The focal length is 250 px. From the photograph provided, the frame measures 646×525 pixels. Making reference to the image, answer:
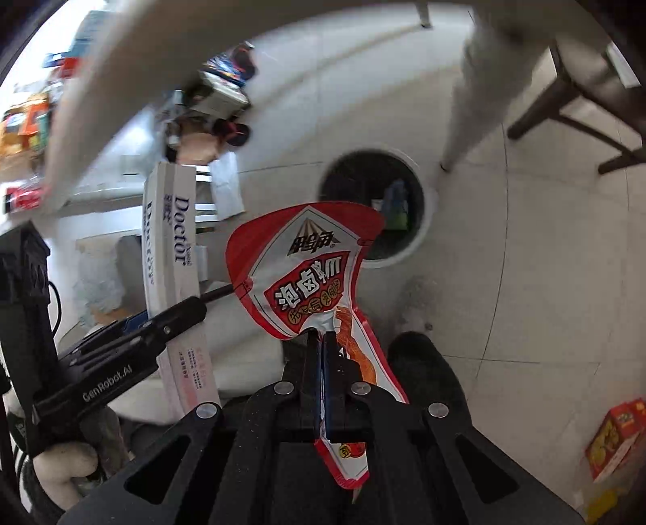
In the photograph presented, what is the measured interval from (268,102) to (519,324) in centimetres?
113.3

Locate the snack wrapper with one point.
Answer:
[307,265]

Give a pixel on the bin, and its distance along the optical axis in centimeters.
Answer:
(420, 226), 42.2 centimeters

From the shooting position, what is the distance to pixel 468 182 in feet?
1.861

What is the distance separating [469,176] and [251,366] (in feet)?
2.638

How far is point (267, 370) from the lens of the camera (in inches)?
25.40

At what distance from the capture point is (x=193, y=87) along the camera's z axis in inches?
22.38

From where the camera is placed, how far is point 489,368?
2.076 ft

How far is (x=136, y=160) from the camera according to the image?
73.8cm

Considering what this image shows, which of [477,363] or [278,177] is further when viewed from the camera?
[278,177]

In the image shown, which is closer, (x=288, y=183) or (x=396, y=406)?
(x=396, y=406)

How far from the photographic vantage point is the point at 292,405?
0.075 m

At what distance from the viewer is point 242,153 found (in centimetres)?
83.6

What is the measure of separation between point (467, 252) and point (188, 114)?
1092 mm

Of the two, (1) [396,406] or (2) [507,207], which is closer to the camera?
(1) [396,406]

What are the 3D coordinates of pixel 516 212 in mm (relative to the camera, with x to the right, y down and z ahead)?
(541, -169, 524)

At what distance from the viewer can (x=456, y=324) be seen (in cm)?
66.1

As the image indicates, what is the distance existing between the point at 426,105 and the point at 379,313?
25.75 inches

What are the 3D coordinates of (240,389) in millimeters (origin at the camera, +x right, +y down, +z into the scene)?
(-204, 294, 560)
